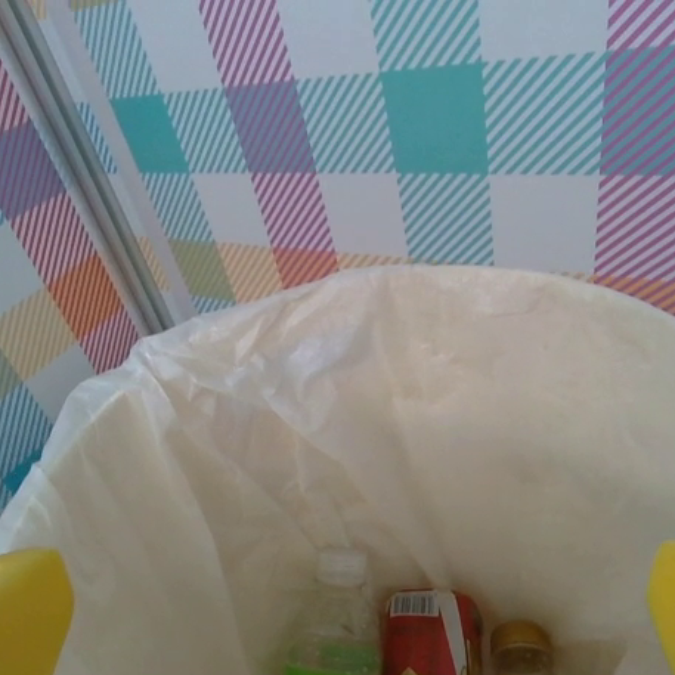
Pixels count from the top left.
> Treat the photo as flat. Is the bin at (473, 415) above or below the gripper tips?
above
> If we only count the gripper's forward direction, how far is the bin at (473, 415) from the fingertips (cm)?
21.0
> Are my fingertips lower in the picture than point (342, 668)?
no
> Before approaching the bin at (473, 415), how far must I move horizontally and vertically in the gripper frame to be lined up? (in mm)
68 to the right / 101 down
